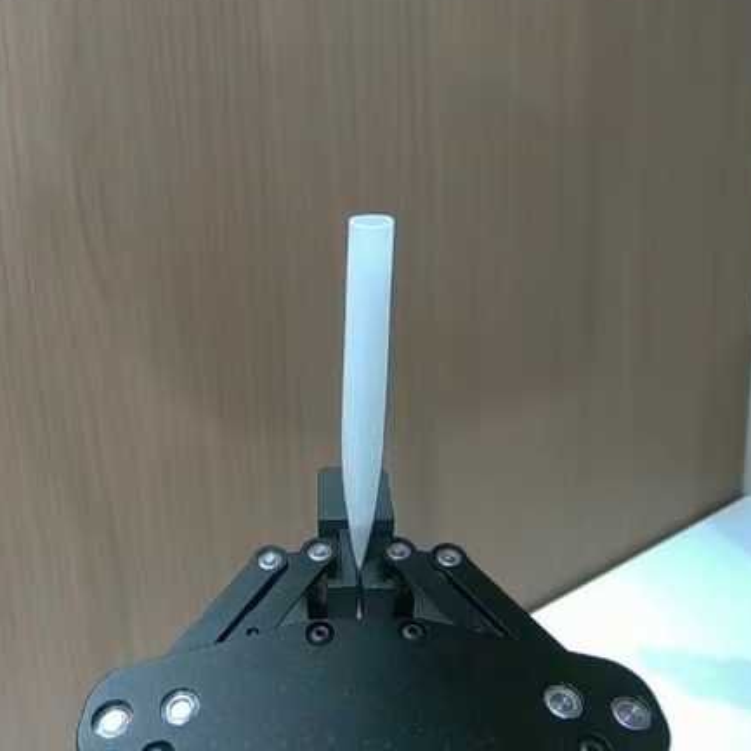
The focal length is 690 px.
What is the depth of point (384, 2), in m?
0.401
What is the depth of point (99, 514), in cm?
35.7
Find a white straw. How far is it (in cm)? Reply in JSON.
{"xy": [368, 231], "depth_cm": 15.4}
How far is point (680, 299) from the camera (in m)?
0.636
